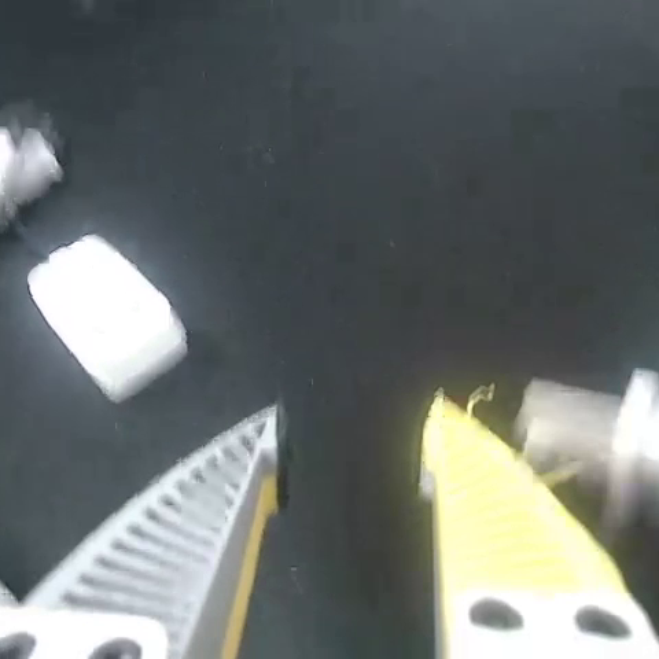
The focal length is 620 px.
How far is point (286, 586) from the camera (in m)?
0.172
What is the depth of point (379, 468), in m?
0.190
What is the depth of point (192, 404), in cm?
20.5
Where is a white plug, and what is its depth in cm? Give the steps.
Position in the image: (120, 328)
Endpoints: (66, 346), (148, 281)
Size in the image = sqrt((148 - 66)**2 + (346 - 281)**2) = 105 px
True size ~ 3.3 cm
Distance = focal length * true size / size in the image = 620 * 3.3 / 105 = 19.5 cm
